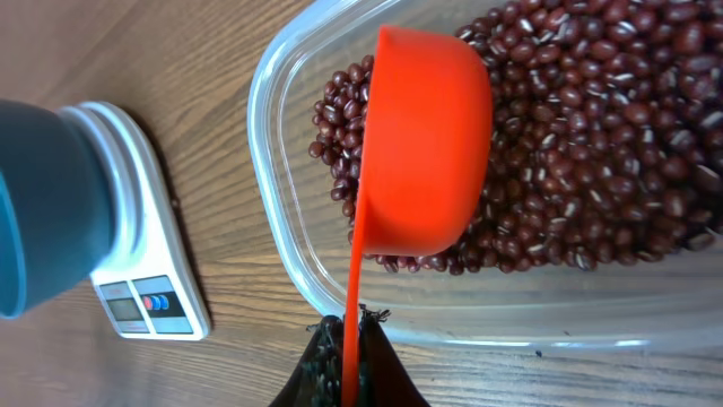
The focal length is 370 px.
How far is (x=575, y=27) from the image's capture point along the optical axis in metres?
0.114

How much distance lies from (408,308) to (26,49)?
0.502 m

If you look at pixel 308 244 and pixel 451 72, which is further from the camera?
pixel 308 244

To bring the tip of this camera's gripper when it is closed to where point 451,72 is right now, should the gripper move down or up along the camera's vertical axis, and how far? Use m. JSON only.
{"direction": "up", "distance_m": 0.069}

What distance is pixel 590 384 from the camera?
162 millimetres

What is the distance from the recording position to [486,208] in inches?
5.40

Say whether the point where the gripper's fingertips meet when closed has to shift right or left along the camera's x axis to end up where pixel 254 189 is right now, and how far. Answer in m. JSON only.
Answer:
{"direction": "left", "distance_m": 0.072}

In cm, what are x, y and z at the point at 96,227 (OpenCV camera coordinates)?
(-19.2, 1.9, 26.6)

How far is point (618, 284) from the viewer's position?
0.490 ft

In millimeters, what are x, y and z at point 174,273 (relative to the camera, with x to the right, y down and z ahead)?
(-146, 57, 290)

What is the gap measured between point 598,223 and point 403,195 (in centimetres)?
6.5

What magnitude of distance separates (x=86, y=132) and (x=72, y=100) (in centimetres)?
13.9

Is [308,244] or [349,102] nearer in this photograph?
[349,102]

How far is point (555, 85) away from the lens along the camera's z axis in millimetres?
127

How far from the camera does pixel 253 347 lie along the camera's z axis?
0.287m

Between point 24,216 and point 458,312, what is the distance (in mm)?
262

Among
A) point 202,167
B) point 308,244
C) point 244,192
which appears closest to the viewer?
point 308,244

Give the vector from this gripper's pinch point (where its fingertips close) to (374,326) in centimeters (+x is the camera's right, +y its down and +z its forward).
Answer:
(0.4, -0.6, -1.0)

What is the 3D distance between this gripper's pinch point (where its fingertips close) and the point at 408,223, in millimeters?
32

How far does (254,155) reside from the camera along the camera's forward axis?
14.1 centimetres

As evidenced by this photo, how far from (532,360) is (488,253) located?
78 millimetres

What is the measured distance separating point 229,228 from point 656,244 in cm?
25.0

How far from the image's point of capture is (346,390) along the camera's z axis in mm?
65

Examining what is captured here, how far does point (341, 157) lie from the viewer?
157 millimetres

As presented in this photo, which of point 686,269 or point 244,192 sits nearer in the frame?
point 686,269

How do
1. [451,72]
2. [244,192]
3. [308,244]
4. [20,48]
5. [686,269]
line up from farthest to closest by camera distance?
[20,48] → [244,192] → [308,244] → [686,269] → [451,72]

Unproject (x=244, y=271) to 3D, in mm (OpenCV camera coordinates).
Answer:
(-86, 53, 276)
